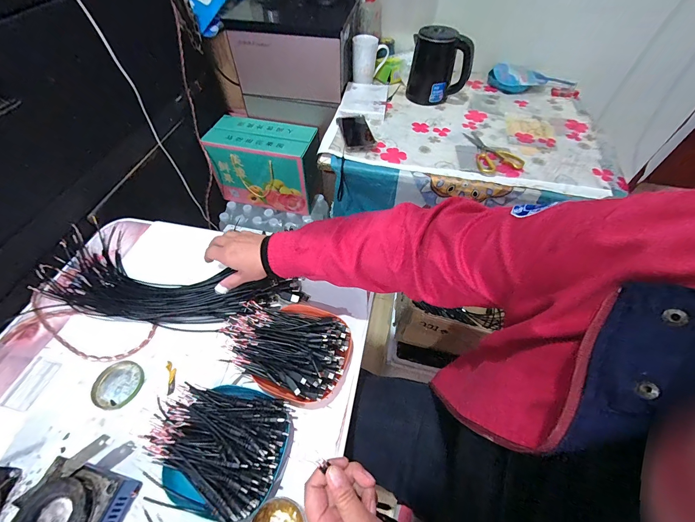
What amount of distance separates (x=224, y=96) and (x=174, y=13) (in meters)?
0.27

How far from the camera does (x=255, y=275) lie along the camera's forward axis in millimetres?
469

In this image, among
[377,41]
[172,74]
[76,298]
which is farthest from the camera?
[377,41]

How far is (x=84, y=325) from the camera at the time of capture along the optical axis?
501 millimetres

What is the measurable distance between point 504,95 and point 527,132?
0.22m

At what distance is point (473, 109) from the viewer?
909 millimetres

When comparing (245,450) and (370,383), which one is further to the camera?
(370,383)

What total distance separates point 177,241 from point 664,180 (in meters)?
2.22

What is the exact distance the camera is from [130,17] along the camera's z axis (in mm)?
618

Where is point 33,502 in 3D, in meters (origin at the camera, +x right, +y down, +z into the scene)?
(-0.332, 0.255, 0.321)

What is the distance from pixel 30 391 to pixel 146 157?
1.748 feet

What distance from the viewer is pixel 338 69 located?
83.3cm

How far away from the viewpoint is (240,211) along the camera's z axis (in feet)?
3.62

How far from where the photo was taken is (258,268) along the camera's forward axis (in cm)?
45.6

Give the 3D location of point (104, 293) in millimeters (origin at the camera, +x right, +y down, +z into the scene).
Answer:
(-424, 56, 531)

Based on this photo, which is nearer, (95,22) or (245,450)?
(245,450)

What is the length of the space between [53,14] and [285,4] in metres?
0.56

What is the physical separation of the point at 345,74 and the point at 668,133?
133.2 centimetres

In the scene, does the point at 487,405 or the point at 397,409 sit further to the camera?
the point at 397,409

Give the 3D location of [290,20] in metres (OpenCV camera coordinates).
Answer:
(-0.167, -0.700, 0.888)

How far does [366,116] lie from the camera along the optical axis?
853 mm

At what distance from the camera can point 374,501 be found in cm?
29.6

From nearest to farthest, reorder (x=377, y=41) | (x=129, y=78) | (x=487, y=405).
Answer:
(x=487, y=405) < (x=129, y=78) < (x=377, y=41)
